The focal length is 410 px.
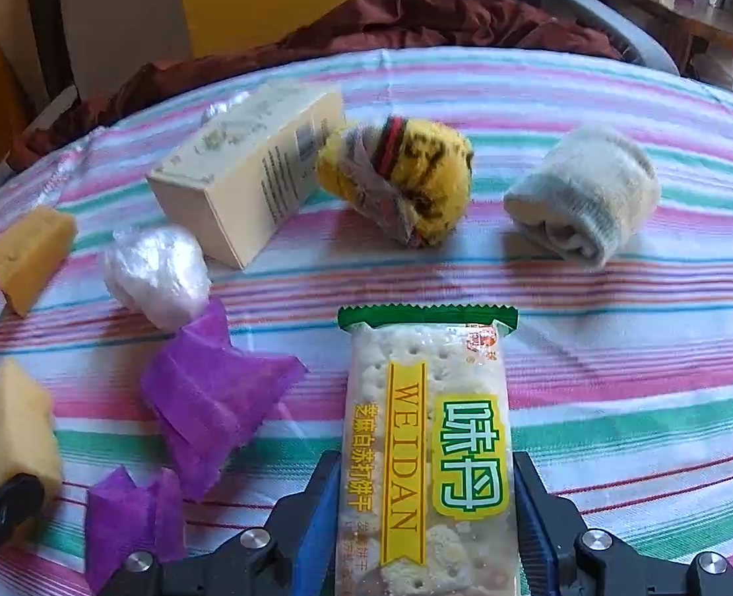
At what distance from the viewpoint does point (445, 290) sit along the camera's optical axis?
168 millimetres

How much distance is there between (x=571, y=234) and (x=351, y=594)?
15.4 centimetres

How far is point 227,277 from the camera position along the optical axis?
7.48 inches

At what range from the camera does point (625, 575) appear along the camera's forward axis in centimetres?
5.1

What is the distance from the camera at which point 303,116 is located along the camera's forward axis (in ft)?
0.60

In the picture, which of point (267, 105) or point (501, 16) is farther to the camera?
point (501, 16)

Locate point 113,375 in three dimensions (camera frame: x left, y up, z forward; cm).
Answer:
(12.3, -3.2, 16.6)

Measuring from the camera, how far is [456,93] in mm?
269

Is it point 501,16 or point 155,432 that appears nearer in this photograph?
point 155,432

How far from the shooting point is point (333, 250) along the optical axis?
0.19 meters

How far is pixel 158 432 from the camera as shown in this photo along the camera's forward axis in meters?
0.15

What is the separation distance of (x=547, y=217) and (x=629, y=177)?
43 millimetres

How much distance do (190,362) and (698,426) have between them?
7.46 inches

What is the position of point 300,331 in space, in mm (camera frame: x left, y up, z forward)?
(27, -13, 165)

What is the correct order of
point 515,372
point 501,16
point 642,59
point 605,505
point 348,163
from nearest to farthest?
point 605,505 < point 515,372 < point 348,163 < point 642,59 < point 501,16

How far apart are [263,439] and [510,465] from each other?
88mm

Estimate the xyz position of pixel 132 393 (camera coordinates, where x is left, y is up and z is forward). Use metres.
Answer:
(0.108, -0.039, 0.159)

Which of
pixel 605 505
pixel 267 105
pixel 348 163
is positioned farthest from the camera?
pixel 267 105

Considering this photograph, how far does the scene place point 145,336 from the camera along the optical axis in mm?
176

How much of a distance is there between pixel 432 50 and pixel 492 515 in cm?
37.5

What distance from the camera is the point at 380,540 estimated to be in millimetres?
88

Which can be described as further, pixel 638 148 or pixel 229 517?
pixel 638 148
